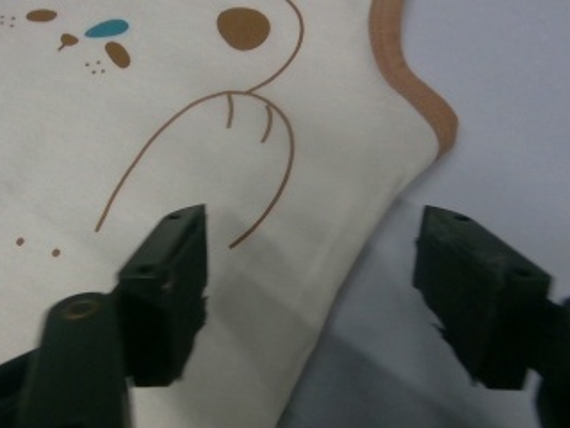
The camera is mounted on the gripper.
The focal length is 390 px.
Operator: Can you tell how far the surface at [492, 311] is from the camera (mm)? Answer in JSON.
Robot: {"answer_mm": 68}
Operator: Which is the far one, the surface at [408, 127] or the surface at [351, 405]? Answer in JSON.
Robot: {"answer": "surface at [408, 127]"}
Operator: Work out how far the surface at [515, 154] is from the camera's viewpoint. Use mm. Answer in JSON.
Robot: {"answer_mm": 128}
Operator: Is the surface at [526, 22] in front of the surface at [433, 361], as seen from the camera? Answer in JSON.
Robot: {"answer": false}
Operator: Along the viewing direction, how far away is the surface at [275, 209] (mm)? Answer in JSON.
Robot: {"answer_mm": 121}
Operator: How far apart are the surface at [492, 311] and the surface at [275, 209] in real space, point to point (mm)? Answer in JSON.
Robot: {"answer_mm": 68}
